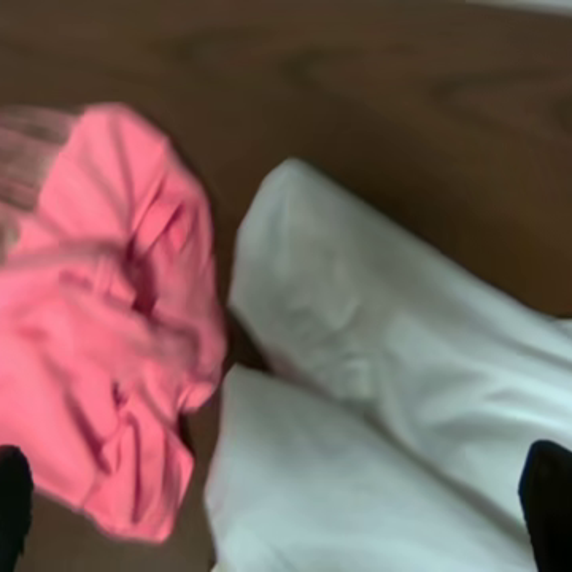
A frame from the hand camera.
<question>What's the forward offset of the white fabric located at (475, 375) from the fingertips along the tool axis?</question>
<answer>0.171 m.</answer>
<question>left or right of the gripper, the white fabric located at (475, 375)?</question>
<answer>Right.</answer>
